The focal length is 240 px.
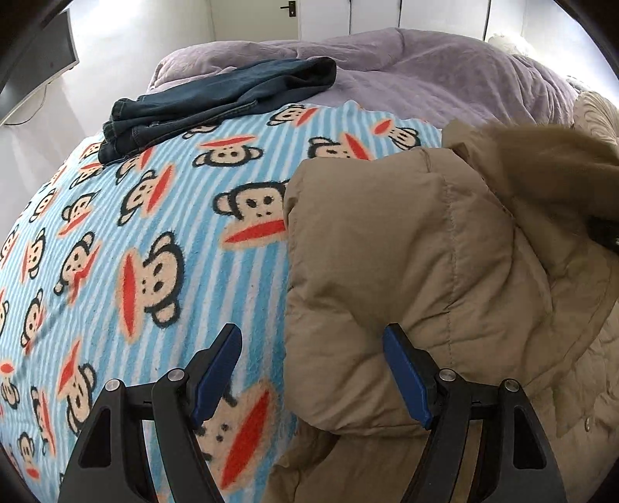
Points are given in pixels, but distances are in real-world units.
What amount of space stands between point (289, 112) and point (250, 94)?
0.257ft

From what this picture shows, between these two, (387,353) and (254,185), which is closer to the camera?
(387,353)

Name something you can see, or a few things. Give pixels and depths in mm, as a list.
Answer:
- fleecy monkey-print blanket (154,240): 169 mm
- puffy quilted jacket (406,271): 123 mm

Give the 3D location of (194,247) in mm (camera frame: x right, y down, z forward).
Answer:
(-89, -12, 165)

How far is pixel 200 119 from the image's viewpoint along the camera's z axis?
0.910 ft

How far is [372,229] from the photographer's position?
0.413 ft

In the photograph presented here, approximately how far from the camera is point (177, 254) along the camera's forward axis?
0.531ft

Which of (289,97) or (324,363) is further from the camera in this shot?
(289,97)

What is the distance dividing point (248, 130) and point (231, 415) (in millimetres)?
304

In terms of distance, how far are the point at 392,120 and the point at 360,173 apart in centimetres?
23.1

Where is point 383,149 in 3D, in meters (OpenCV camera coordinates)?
(0.083, -0.131, 0.243)

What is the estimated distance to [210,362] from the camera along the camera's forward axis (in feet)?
0.254

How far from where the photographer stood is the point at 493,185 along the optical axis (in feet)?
0.604

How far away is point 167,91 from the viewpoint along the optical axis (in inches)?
12.50

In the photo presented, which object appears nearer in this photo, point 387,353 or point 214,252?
point 387,353

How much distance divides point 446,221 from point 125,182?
0.334 metres

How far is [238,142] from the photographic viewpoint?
0.247 meters

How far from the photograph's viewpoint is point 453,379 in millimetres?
65
